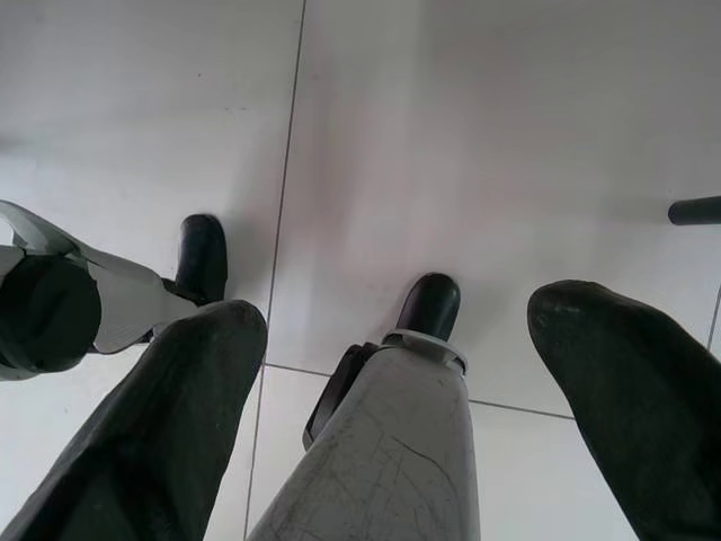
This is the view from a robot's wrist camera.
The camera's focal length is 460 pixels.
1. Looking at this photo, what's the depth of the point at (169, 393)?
About 6.5 centimeters.
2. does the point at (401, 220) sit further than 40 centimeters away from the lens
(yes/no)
Yes.
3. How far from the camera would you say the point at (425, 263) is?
About 60.3 centimeters.
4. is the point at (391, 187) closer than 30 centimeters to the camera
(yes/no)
No.
